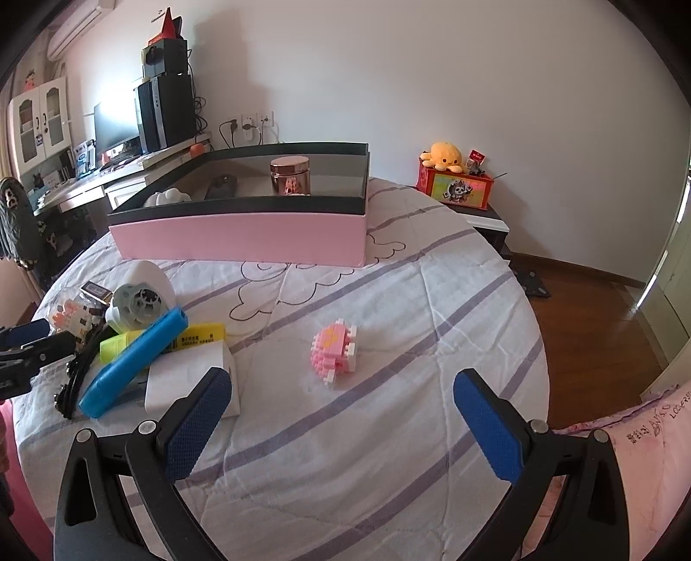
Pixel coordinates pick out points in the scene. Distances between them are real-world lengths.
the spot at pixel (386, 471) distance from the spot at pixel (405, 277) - 5.5 inches
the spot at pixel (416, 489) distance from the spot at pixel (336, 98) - 53.2 inches
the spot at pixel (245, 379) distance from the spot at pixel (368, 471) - 3.2 inches
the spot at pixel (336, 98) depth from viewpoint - 39.1 inches
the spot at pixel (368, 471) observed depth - 3.9 inches
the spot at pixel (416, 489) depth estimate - 3.6 inches
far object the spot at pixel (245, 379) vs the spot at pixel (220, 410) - the spot at pixel (245, 379)
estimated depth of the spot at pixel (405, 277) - 7.9 inches
